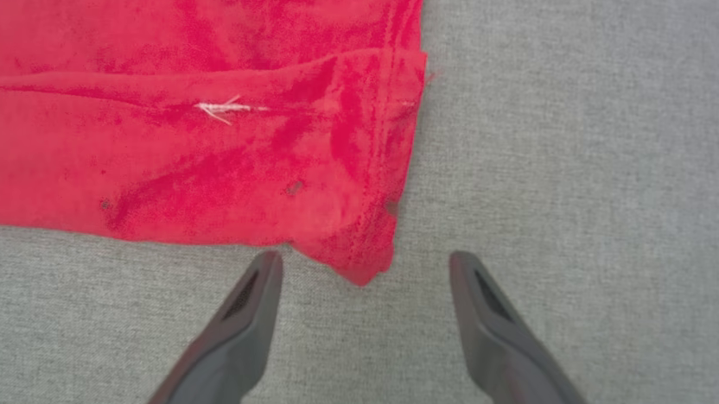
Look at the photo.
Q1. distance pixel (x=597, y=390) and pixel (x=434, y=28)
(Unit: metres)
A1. Roughly 0.168m in a straight line.

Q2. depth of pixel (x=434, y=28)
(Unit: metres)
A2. 0.192m from the camera.

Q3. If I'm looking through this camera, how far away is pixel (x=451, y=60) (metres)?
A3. 0.189m, roughly.

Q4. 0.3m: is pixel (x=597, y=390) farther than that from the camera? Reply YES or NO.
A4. NO

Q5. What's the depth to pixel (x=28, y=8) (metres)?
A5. Maybe 0.187m.

